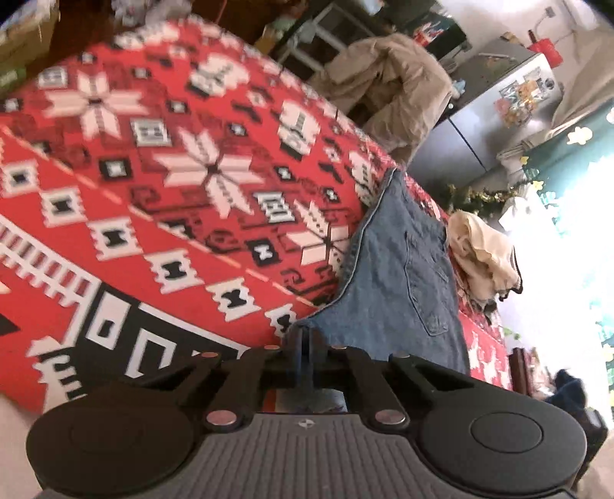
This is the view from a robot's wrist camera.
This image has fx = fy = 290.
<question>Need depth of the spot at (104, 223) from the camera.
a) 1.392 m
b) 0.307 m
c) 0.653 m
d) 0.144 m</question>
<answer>d) 0.144 m</answer>
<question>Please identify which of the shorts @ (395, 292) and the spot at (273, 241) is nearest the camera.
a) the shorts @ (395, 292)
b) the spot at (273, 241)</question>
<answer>b) the spot at (273, 241)</answer>
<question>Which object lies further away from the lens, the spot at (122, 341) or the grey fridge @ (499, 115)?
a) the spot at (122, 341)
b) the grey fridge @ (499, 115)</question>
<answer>b) the grey fridge @ (499, 115)</answer>
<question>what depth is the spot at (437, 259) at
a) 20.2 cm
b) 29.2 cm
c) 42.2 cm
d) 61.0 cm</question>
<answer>c) 42.2 cm</answer>
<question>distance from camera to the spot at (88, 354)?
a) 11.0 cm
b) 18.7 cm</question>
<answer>a) 11.0 cm</answer>
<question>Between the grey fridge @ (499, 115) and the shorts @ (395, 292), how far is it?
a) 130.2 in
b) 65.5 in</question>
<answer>b) 65.5 in</answer>
